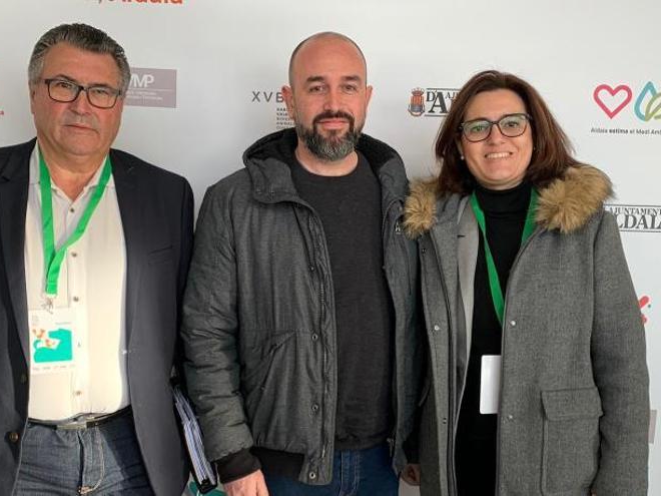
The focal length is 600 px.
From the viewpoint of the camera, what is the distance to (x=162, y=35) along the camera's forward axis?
7.11 feet

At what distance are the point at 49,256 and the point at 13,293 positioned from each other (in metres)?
0.13

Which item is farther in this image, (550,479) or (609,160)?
(609,160)

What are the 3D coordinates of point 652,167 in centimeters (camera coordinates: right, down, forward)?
(121, -30, 233)

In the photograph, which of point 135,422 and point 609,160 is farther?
point 609,160

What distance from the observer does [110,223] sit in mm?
1590

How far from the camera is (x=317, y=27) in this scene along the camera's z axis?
2204 millimetres

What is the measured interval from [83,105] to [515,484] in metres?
1.45

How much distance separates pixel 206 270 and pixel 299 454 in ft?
1.83

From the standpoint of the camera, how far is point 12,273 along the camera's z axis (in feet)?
4.75

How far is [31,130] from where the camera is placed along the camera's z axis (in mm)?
2208

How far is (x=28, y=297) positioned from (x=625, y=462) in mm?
1527

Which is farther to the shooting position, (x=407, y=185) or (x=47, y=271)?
(x=407, y=185)

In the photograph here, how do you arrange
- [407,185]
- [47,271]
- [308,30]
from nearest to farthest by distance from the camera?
[47,271], [407,185], [308,30]

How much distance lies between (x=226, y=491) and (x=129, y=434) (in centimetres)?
31

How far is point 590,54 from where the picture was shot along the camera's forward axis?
7.47ft

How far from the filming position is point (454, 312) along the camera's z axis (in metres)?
1.55

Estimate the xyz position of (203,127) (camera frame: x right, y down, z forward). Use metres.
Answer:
(-0.48, -0.45, 2.22)

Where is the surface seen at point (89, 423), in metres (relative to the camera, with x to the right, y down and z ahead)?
(-0.62, 0.45, 1.52)

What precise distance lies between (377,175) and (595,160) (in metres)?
1.04

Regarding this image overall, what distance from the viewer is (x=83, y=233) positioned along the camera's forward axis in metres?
1.55

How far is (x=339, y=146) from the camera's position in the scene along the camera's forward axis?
65.3 inches

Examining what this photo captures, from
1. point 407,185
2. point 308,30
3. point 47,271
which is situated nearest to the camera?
point 47,271
